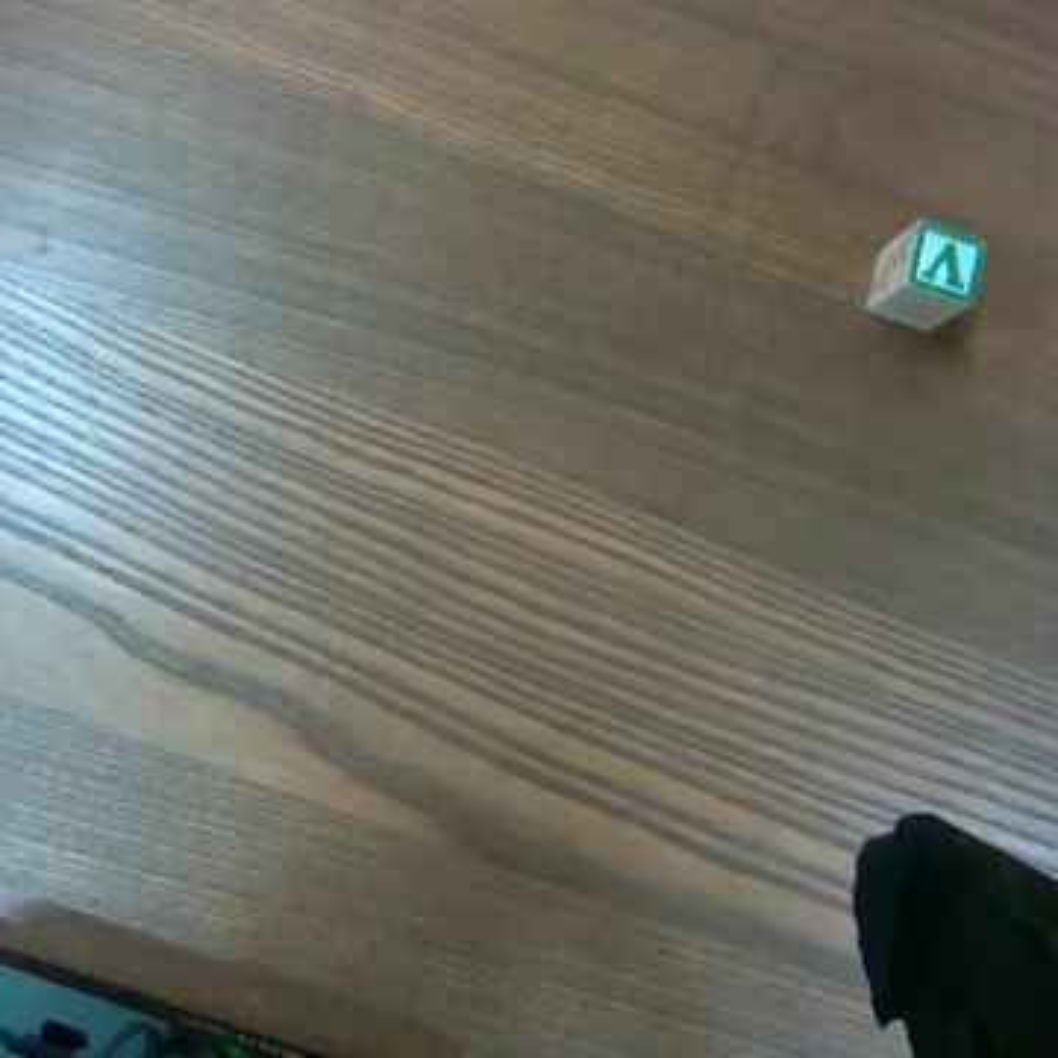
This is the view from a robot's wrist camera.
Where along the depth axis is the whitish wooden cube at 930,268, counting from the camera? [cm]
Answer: The whitish wooden cube at 930,268 appears at a camera distance of 37.2 cm.
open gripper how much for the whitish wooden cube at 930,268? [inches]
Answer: The real-world width of the whitish wooden cube at 930,268 is close to 1.6 in.
